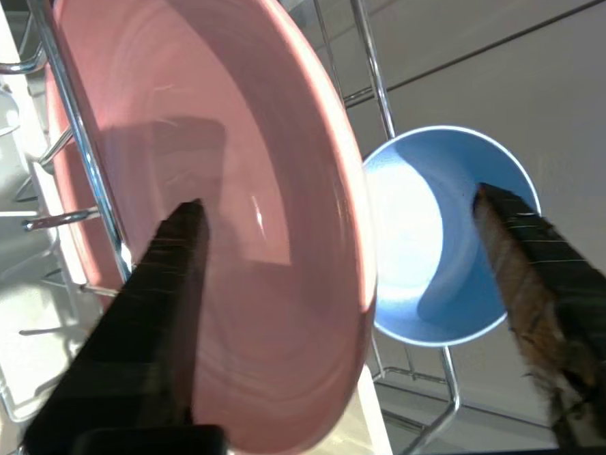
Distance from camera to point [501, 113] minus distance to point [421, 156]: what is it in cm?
7.5 cm

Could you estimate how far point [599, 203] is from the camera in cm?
29.6 cm

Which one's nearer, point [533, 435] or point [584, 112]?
point [584, 112]

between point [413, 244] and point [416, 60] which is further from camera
point [416, 60]

